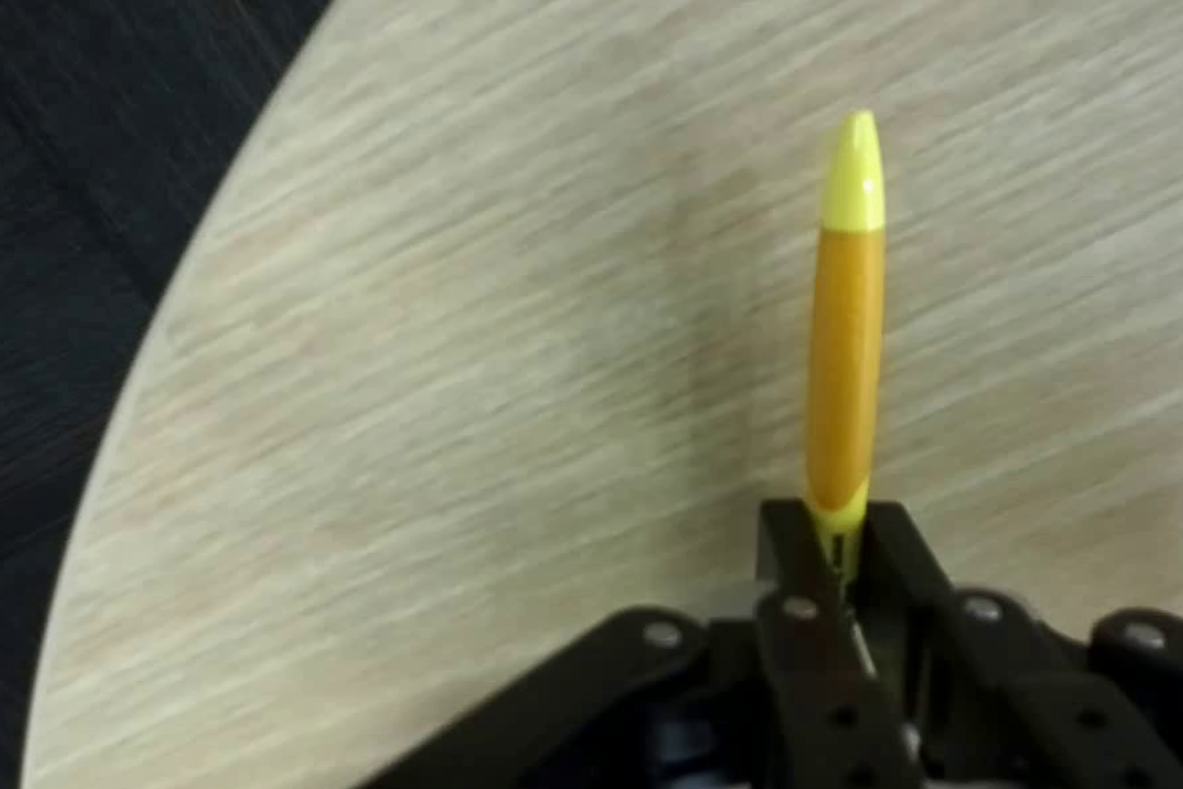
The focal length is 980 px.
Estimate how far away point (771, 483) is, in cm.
18.3
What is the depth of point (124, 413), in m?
0.169
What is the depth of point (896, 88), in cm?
15.3
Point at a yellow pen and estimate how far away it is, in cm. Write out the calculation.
Pixel: (849, 240)
Edges: (811, 345), (880, 350)
Size in pixels = sqrt((880 - 811)**2 + (350 - 345)**2) = 69 px
True size ~ 1.0 cm
Distance from the camera = focal length * true size / size in pixels = 980 * 1.0 / 69 = 14.2 cm
